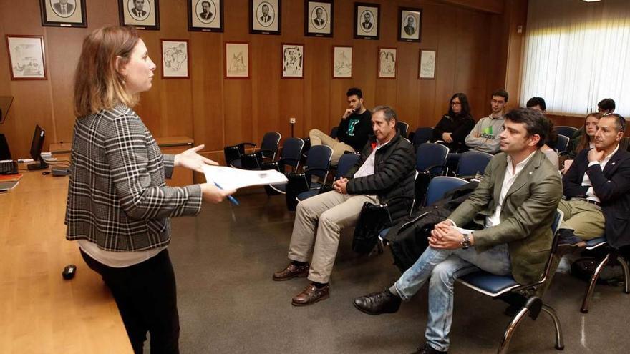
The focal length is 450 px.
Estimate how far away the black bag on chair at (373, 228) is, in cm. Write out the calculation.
Opposite edges: (381, 204), (360, 254)
Physical size ≈ 40.6 cm
Size in pixels = √((381 − 360)² + (254 − 204)²) = 54 px
Depth = focal length × physical size ÷ size in pixels = 450 × 40.6 ÷ 54 = 338.3 cm
